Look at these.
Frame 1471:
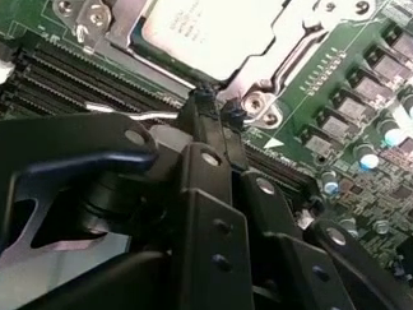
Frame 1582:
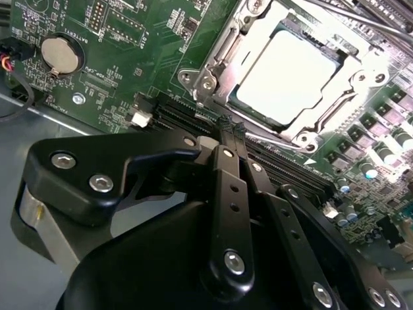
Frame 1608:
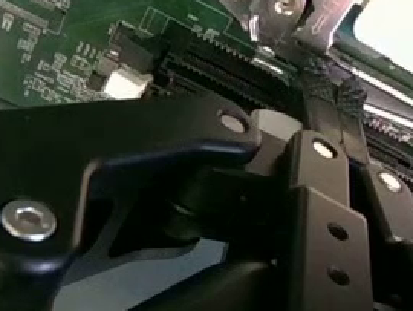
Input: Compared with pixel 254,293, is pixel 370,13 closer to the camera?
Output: nope
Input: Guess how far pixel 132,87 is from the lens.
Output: roughly 14.7 cm
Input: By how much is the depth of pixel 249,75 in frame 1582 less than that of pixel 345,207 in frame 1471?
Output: 10.4 cm
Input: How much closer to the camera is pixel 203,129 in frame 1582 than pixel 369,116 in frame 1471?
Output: 4.7 cm
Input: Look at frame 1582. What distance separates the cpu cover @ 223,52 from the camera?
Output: roughly 13.6 cm
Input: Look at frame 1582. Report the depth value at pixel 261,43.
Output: roughly 13.1 cm
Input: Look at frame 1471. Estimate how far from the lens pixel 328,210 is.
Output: roughly 22.5 cm
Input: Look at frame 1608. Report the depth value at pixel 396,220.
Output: roughly 10.7 cm
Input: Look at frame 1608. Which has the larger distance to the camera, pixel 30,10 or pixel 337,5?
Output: pixel 30,10
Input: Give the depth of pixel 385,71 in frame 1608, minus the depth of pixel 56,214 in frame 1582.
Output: 7.9 cm
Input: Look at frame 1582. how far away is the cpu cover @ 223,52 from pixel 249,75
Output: roughly 1.8 cm
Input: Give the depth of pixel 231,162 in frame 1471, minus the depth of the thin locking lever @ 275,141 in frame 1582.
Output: -4.2 cm
